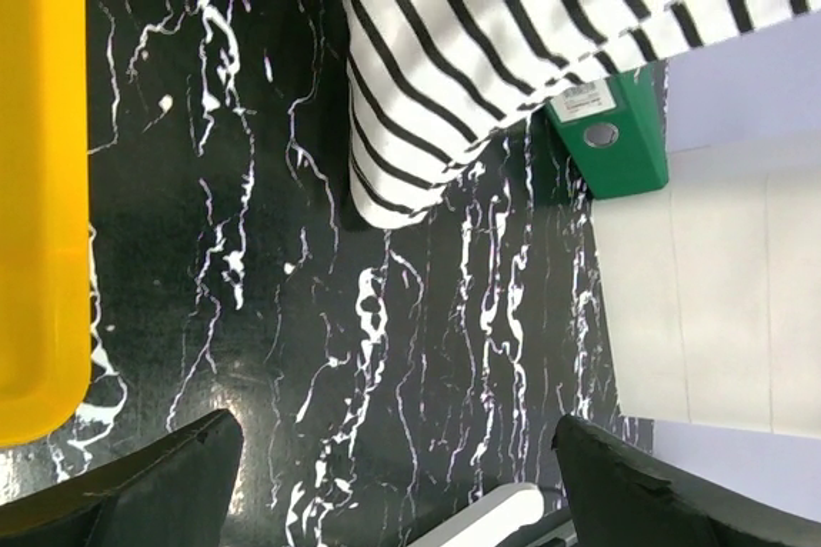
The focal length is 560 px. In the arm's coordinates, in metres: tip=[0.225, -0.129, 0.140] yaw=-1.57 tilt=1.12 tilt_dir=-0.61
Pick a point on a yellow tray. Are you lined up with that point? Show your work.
Yellow tray: at (20, 346)
Spot straight below the gripper: (163, 384)
Error right in the image ≈ -0.064 m
Error up in the image ≈ 0.019 m
Image right, in the arm's axes = (cos(yaw), sin(yaw)) = (cos(-1.57), sin(-1.57)) = (0.001, -1.000)
Image up, in the arm's axes = (-sin(yaw), cos(yaw)) = (1.000, 0.001)
Move = error right · image right + error up · image up = -0.064 · (0.001, -1.000) + 0.019 · (1.000, 0.001) = (0.019, 0.064) m
Target = tip + move = (0.225, -0.129) + (0.019, 0.064) = (0.244, -0.065) m
Length of the move = √(0.019² + 0.064²) = 0.067 m
Lined up (within 0.02 m)? 0.067 ≥ 0.02, so no
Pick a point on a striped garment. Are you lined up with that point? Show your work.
Striped garment: at (444, 72)
Spot straight below the gripper: (163, 384)
Error right in the image ≈ 0.063 m
Error up in the image ≈ 0.125 m
Image right, in the arm's axes = (cos(yaw), sin(yaw)) = (cos(-1.57), sin(-1.57)) = (0.001, -1.000)
Image up, in the arm's axes = (-sin(yaw), cos(yaw)) = (1.000, 0.001)
Move = error right · image right + error up · image up = 0.063 · (0.001, -1.000) + 0.125 · (1.000, 0.001) = (0.125, -0.063) m
Target = tip + move = (0.225, -0.129) + (0.125, -0.063) = (0.350, -0.192) m
Length of the move = √(0.125² + (-0.063)²) = 0.140 m
Lined up (within 0.02 m)? 0.140 ≥ 0.02, so no
